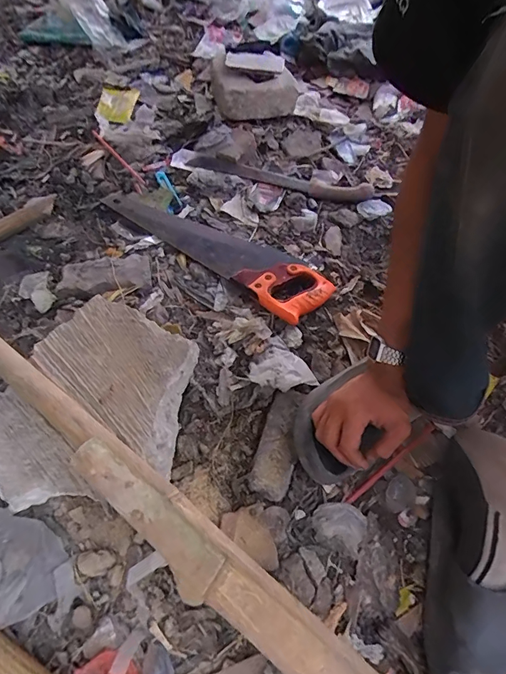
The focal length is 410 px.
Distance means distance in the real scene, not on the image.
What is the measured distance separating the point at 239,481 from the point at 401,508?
22.5cm

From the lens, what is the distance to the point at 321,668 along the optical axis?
0.357m

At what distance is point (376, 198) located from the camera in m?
0.847

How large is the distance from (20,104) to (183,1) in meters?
0.645

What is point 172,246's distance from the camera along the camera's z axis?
796mm

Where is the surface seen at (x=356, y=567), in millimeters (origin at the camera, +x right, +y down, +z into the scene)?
(134, 300, 533)

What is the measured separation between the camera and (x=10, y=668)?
0.459 m

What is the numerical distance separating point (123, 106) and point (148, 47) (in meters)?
0.284

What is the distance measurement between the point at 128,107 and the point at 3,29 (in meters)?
0.555

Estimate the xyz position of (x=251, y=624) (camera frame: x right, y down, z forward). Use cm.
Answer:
(-0.1, 26.3, 37.5)

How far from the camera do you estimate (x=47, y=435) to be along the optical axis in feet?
1.814

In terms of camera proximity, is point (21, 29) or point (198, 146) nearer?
point (198, 146)

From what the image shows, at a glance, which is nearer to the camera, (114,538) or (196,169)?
(114,538)

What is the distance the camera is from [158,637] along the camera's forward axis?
1.651 feet

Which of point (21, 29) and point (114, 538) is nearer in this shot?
point (114, 538)

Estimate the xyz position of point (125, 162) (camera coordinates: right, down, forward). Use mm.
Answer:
(-282, -388, 908)

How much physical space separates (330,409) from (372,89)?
95.7 centimetres

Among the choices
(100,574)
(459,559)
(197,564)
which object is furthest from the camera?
(100,574)

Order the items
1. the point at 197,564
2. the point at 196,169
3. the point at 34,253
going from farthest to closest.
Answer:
the point at 196,169 > the point at 34,253 > the point at 197,564

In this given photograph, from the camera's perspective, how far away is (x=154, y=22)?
1208 millimetres

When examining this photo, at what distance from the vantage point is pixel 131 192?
873 millimetres

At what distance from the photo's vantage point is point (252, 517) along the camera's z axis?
551 mm

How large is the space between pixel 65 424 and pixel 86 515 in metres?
0.139
